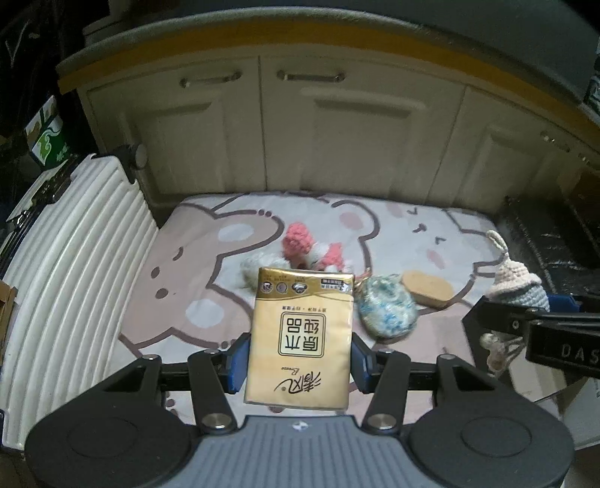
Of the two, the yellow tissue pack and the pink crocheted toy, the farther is the pink crocheted toy.
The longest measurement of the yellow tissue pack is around 6.5 cm.
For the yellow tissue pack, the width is 4.6 cm.
